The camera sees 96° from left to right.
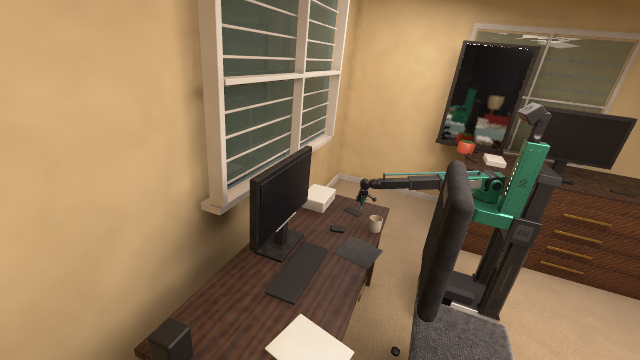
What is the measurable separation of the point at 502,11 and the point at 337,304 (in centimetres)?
366.8

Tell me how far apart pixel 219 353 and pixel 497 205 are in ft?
5.937

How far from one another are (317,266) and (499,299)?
1345 millimetres

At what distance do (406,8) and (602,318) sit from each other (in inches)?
146.19

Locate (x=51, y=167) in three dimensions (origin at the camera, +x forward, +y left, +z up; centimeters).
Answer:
(100.8, 93.0, 4.3)

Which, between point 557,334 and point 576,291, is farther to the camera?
point 576,291

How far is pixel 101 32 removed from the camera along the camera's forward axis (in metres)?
1.055

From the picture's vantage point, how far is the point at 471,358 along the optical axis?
1.415m

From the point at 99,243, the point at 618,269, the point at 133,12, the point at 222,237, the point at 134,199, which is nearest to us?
the point at 133,12

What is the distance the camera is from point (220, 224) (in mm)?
2025

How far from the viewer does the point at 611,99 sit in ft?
10.362

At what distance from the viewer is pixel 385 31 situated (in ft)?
12.278

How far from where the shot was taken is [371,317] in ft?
7.392

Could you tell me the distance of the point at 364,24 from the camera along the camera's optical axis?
12.477 feet

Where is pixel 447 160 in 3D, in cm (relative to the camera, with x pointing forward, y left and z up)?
(401.2, -175.7, 26.9)

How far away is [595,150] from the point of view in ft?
8.875

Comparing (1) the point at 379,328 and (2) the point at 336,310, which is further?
(1) the point at 379,328

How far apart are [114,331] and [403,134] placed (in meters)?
3.726

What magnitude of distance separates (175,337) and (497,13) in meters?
4.146

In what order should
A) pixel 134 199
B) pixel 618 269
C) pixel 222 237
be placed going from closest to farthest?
pixel 134 199, pixel 222 237, pixel 618 269

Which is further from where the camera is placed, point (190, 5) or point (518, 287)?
point (518, 287)

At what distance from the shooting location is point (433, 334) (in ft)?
4.983

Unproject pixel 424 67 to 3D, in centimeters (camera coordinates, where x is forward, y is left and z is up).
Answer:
(372.2, -133.6, 143.9)
